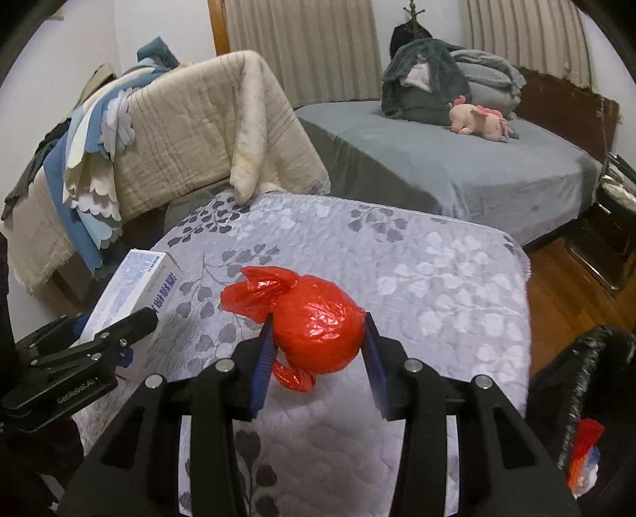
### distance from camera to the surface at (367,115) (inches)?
47.5

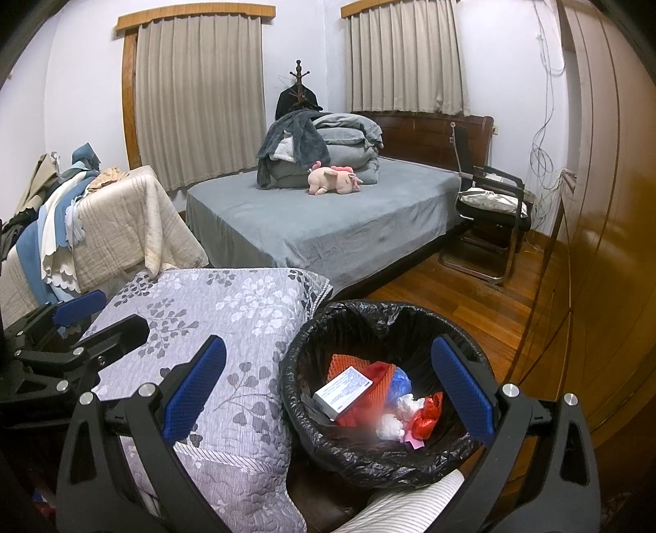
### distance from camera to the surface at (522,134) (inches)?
56.7

